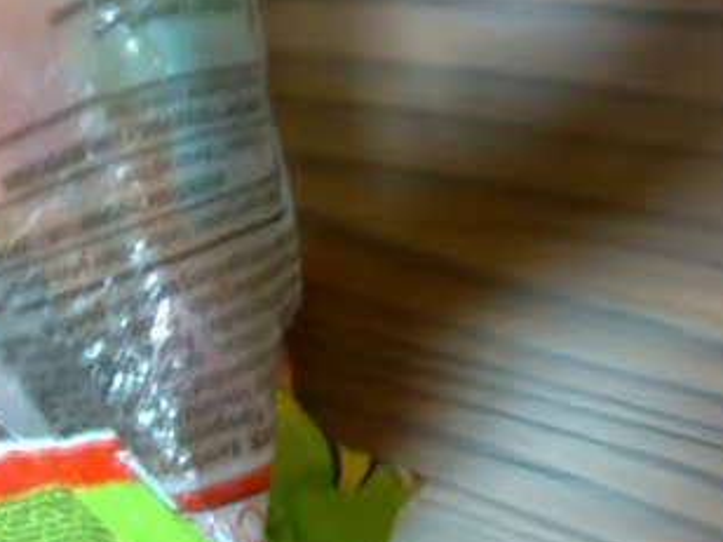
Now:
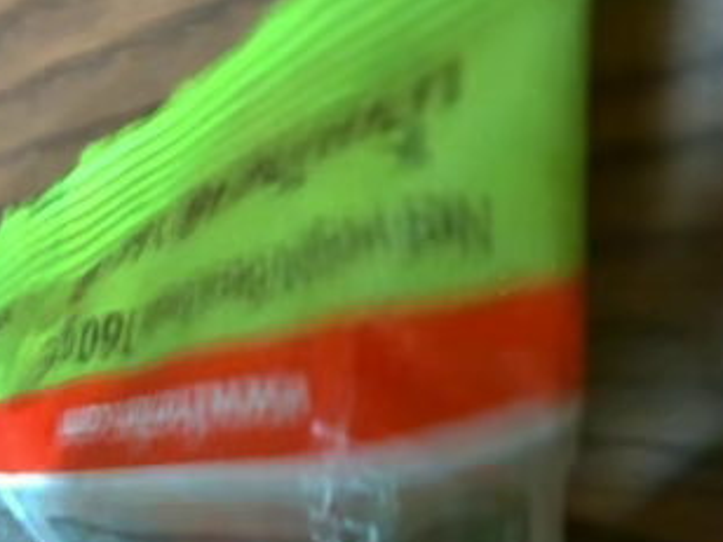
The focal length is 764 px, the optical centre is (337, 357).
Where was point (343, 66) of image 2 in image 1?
out of view
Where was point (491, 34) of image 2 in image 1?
out of view
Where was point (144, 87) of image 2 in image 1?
out of view
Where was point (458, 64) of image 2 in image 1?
out of view
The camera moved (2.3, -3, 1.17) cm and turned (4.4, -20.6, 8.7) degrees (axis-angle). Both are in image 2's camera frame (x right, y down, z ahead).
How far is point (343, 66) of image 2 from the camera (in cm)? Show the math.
Same point in image 1: out of view, so can't triangulate
Depth ≈ 6.7 cm
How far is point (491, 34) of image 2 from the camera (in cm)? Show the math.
Same point in image 1: out of view, so can't triangulate
Depth ≈ 6.0 cm
